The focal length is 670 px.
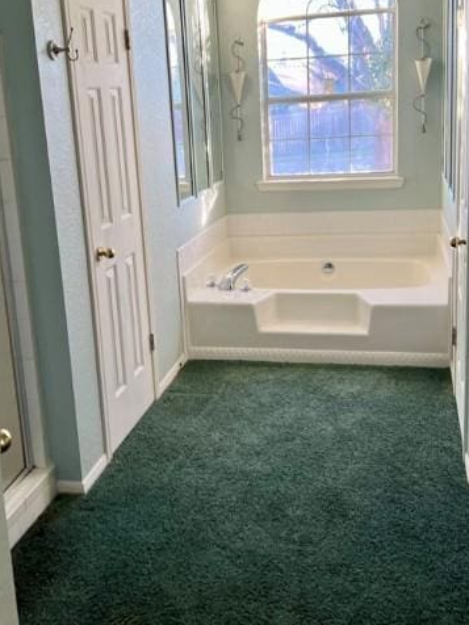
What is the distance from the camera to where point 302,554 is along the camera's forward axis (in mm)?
2313

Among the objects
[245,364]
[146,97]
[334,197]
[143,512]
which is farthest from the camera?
[334,197]

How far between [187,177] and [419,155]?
176 cm

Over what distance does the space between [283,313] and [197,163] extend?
3.62ft

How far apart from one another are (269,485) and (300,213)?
2.71m

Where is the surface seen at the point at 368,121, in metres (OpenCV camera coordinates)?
(0.98, -1.40, 4.81)

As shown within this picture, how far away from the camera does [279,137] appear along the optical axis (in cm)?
497

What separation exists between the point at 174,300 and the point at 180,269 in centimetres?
19

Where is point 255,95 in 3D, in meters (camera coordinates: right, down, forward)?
(0.16, -1.62, 4.88)

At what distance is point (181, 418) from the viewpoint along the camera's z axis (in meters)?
3.32

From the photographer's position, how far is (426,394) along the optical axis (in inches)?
136

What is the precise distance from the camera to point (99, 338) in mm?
2805

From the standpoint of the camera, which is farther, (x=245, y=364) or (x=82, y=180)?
(x=245, y=364)

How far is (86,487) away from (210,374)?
124 cm

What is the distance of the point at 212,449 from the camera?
3.02 m

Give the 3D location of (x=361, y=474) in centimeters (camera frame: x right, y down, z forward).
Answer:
(51, 64, 277)

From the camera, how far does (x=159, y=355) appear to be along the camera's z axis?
357cm

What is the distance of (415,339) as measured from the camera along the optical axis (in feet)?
12.4

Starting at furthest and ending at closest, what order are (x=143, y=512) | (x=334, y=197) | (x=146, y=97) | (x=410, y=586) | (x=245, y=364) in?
(x=334, y=197)
(x=245, y=364)
(x=146, y=97)
(x=143, y=512)
(x=410, y=586)

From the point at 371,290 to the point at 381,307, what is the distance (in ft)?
0.82

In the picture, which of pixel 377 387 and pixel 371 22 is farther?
pixel 371 22

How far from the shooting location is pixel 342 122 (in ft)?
16.0

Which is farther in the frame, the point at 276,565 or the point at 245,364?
the point at 245,364
